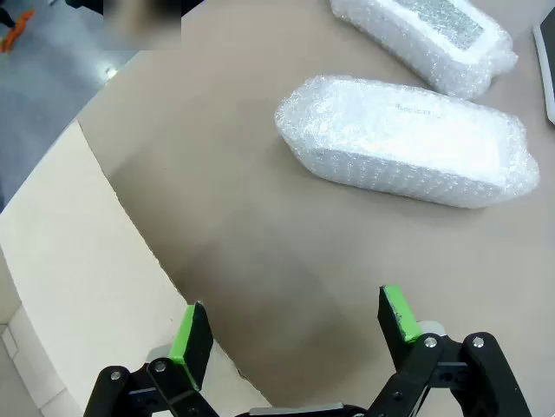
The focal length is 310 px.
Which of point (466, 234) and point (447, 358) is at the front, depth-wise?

point (447, 358)

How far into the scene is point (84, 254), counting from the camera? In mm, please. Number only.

161

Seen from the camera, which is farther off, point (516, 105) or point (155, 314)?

point (516, 105)

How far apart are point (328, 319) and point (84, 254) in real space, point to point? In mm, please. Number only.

181

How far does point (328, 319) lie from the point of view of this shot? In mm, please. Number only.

234

